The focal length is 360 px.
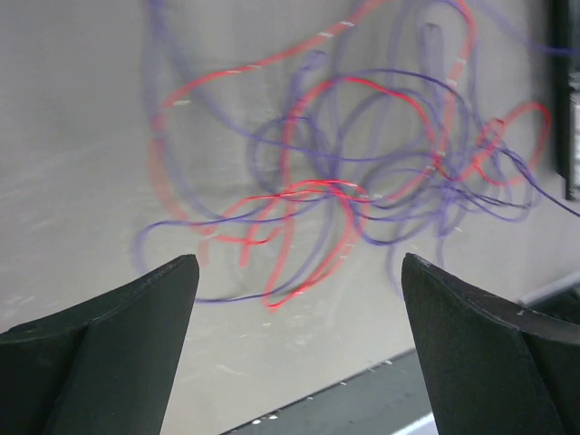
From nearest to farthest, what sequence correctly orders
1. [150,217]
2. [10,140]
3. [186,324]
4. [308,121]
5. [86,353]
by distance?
[86,353] → [186,324] → [10,140] → [150,217] → [308,121]

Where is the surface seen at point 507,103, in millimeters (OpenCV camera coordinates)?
(193, -104, 319)

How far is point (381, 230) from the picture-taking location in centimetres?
31.1

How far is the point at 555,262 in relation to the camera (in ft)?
1.465

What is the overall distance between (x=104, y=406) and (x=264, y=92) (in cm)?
19.6

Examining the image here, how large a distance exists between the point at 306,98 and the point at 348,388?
0.951 ft

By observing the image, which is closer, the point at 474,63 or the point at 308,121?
the point at 308,121

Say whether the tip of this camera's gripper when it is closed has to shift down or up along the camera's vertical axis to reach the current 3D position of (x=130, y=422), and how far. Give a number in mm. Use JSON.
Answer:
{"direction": "down", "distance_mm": 35}

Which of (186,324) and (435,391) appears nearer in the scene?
(435,391)

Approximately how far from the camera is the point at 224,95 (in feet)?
0.724

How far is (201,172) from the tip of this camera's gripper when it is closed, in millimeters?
114

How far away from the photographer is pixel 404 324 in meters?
0.369

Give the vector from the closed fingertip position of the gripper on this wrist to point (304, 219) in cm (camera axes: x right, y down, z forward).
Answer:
(0.7, -1.8, 12.6)

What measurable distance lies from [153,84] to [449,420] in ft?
0.694

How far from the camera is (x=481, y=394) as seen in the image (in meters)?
0.083

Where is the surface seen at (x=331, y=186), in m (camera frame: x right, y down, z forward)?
(0.028, -0.025, 0.275)

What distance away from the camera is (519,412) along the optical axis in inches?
2.75

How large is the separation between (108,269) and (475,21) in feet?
1.073

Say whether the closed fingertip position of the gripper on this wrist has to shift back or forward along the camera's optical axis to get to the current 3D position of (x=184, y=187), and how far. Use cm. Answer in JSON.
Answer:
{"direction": "forward", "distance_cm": 8.1}

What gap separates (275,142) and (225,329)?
0.497 ft

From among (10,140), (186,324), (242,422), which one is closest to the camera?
(186,324)

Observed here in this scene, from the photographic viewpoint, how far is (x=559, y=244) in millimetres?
436

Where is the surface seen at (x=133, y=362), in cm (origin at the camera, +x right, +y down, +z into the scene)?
(-4.3, 3.9, 9.4)

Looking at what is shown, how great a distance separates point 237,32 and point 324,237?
0.528 feet

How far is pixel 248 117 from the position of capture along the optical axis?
0.759 ft

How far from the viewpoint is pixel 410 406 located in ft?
1.365

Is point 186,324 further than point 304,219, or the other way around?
point 304,219
